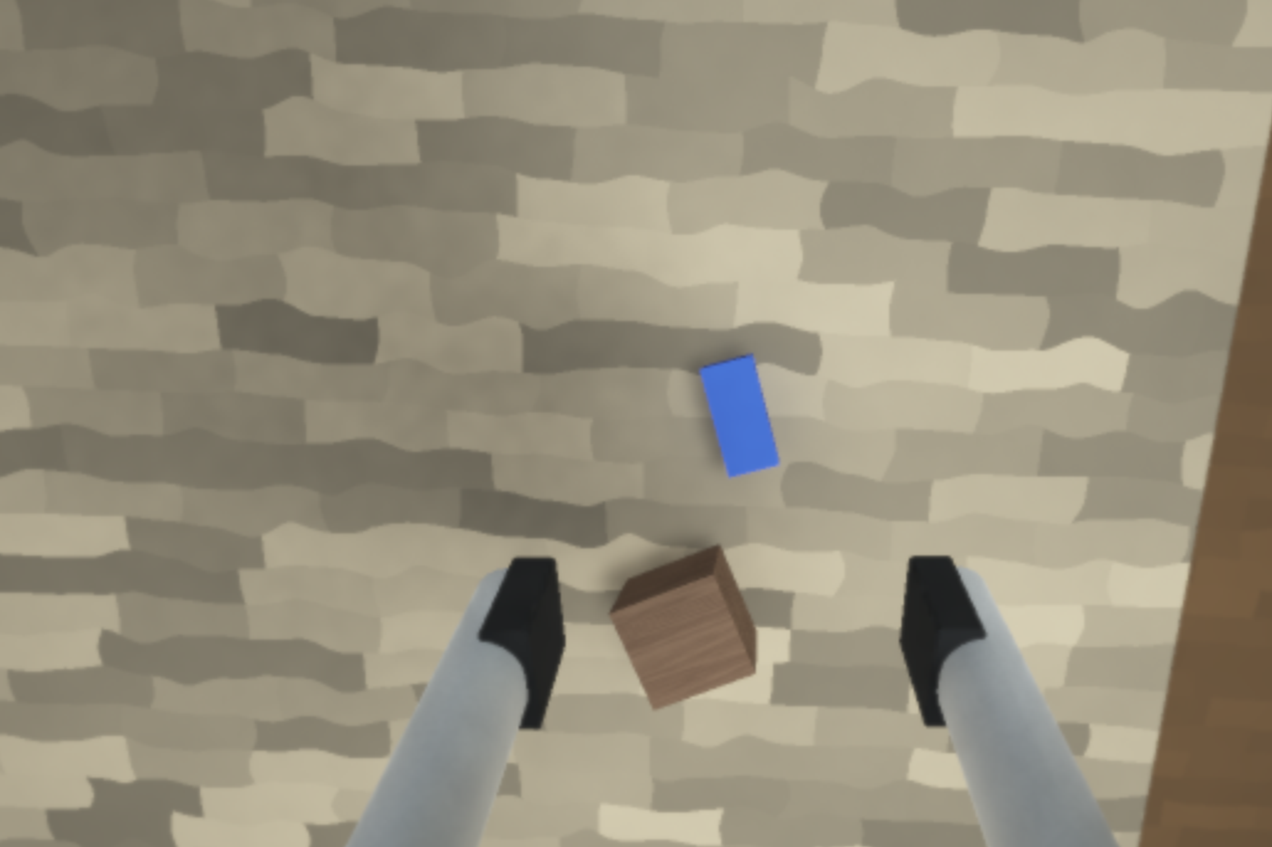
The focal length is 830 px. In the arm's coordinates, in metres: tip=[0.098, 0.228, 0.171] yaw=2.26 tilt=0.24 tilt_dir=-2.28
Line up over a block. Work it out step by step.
Block: pixel (739, 416)
Spot straight below the gripper: (754, 428)
Error right in the picture ~ -0.006 m
Error up in the picture ~ 0.006 m
Picture right, in the arm's axes = (cos(yaw), sin(yaw)) = (cos(2.26), sin(2.26)) = (-0.636, 0.772)
Picture up, in the arm's axes = (-sin(yaw), cos(yaw)) = (-0.772, -0.636)
Move = error right * picture right + error up * picture up = -0.006 * (-0.636, 0.772) + 0.006 * (-0.772, -0.636) = (-0.001, -0.008) m
Goal = tip + move = (0.098, 0.228) + (-0.001, -0.008) = (0.097, 0.220) m
Distance to move = sqrt((-0.001)**2 + (-0.008)**2) = 0.008 m
Already lined up (within 0.02 m)? 0.008 < 0.02, so yes
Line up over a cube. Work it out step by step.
Cube: pixel (685, 628)
Spot straight below the gripper: (754, 428)
Error right in the picture ~ -0.029 m
Error up in the picture ~ -0.084 m
Picture right, in the arm's axes = (cos(yaw), sin(yaw)) = (cos(2.26), sin(2.26)) = (-0.636, 0.772)
Picture up, in the arm's axes = (-sin(yaw), cos(yaw)) = (-0.772, -0.636)
Move = error right * picture right + error up * picture up = -0.029 * (-0.636, 0.772) + (-0.084) * (-0.772, -0.636) = (0.083, 0.031) m
Goal = tip + move = (0.098, 0.228) + (0.083, 0.031) = (0.181, 0.259) m
Distance to move = sqrt(0.083**2 + 0.031**2) = 0.089 m
Already lined up (within 0.02 m)? 0.089 >= 0.02, so no
